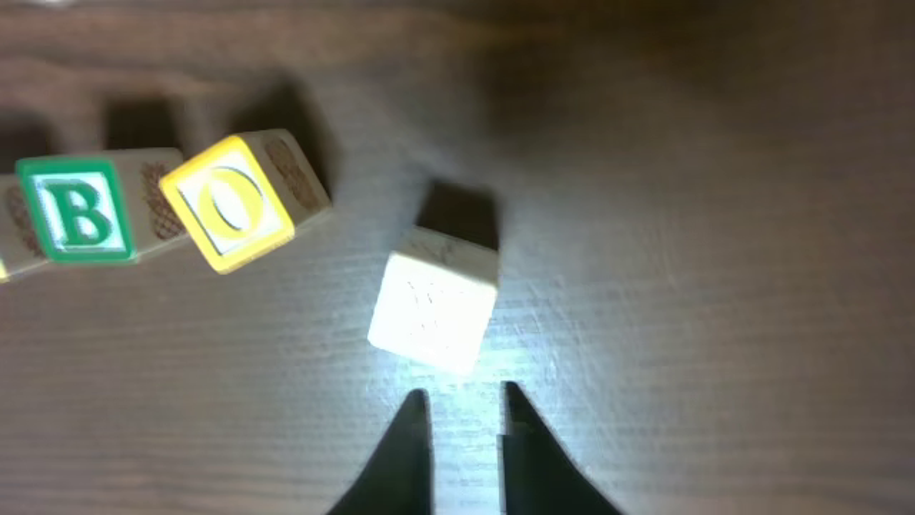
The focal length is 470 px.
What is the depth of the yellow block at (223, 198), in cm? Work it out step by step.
True size ≈ 3.1 cm
Edges: (198, 156), (258, 257)
Size in pixels = √((258 − 198)² + (257 − 156)²) = 117 px
Distance = focal length × true size ÷ size in pixels = 470 × 3.1 ÷ 117 = 12.5 cm
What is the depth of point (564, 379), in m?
0.165
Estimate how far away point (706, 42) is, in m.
0.129
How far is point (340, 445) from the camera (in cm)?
18.5
